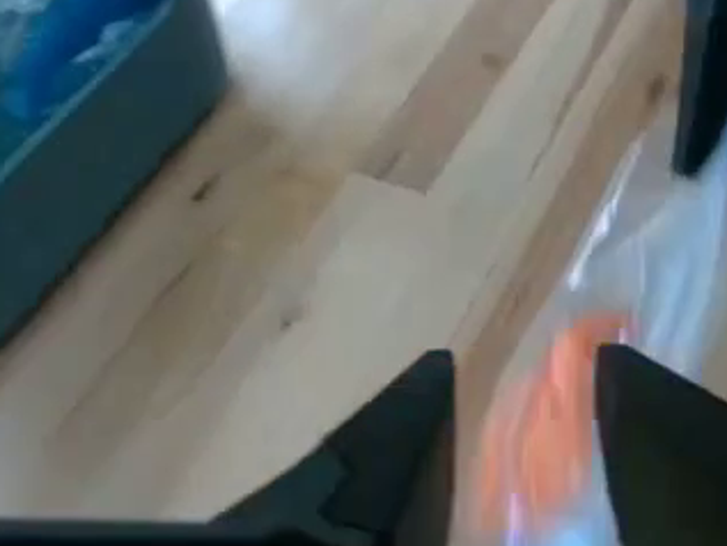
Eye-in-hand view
Prompt: please estimate depth for the spot at <510, 290>
Roughly is fine. Reply in plain English.
Response: The depth is 32 centimeters.

Prompt: please estimate depth for the spot at <33, 418>
Roughly is fine. Reply in plain English.
Response: The depth is 35 centimeters.

Prompt: please estimate depth for the spot at <485, 285>
Roughly is fine. Reply in plain English.
Response: The depth is 33 centimeters.

Prompt: please estimate depth for the spot at <168, 510>
Roughly is fine. Reply in plain English.
Response: The depth is 31 centimeters.

Prompt: please estimate depth for the spot at <489, 19>
Roughly is fine. Reply in plain English.
Response: The depth is 43 centimeters.

Prompt: please estimate depth for the spot at <595, 10>
Roughly is fine. Reply in plain English.
Response: The depth is 41 centimeters.

